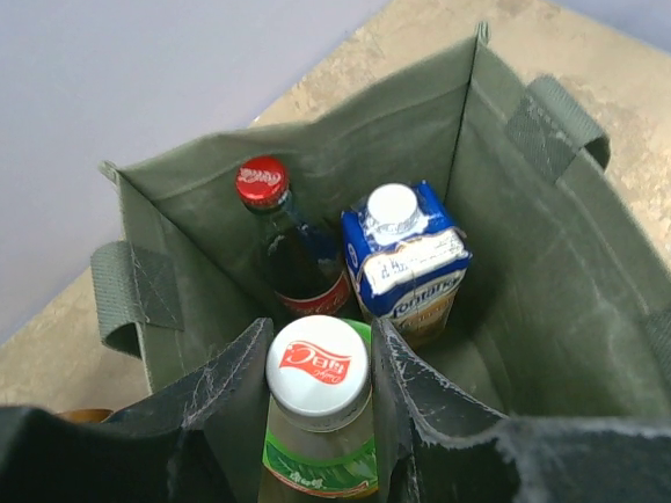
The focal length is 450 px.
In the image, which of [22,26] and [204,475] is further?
[22,26]

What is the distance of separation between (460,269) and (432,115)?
0.305ft

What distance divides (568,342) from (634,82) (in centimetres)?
47.6

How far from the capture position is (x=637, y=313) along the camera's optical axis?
18.9cm

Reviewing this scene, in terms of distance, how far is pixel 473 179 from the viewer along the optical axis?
0.991ft

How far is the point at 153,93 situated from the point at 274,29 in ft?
0.564

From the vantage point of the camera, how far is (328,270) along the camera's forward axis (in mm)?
315

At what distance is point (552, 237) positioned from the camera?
0.798 feet

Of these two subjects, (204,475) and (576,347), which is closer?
(204,475)

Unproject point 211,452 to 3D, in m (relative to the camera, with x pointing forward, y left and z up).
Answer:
(0.074, 0.020, -0.033)

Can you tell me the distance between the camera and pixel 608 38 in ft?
1.947

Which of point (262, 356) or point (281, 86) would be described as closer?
point (262, 356)

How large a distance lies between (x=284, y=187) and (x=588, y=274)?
0.520 feet

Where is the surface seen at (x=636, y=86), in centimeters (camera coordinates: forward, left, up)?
(55.7, -38.4, 21.0)

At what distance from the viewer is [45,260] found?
0.515m

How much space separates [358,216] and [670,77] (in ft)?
1.765

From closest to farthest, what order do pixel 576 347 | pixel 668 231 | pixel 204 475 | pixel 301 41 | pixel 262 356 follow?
pixel 204 475
pixel 262 356
pixel 576 347
pixel 668 231
pixel 301 41

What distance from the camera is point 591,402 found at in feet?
0.784

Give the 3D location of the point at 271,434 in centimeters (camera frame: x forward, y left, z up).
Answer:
(14.7, 2.1, -6.0)

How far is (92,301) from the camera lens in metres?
0.540

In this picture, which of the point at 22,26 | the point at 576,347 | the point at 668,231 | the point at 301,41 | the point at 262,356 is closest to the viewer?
the point at 262,356

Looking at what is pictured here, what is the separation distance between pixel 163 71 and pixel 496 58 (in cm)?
38.6

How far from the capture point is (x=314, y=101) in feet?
2.025
